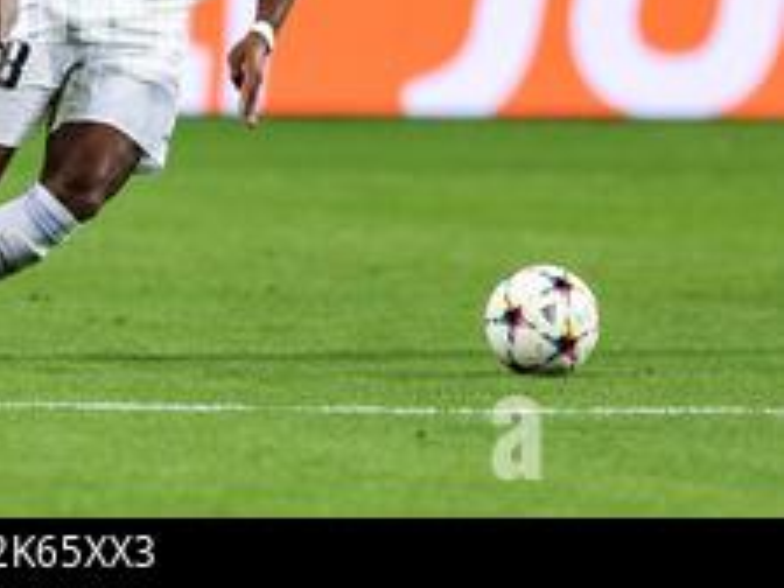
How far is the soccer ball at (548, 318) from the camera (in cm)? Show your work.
Edges: (482, 318), (601, 318)
Actual size ≈ 32.5 cm
Size in the image = 601 − 482 = 119 px
Focal length ≈ 4140 px
Depth = focal length × actual size ÷ size in the image = 4140 × 32.5 ÷ 119 = 1130.7 cm
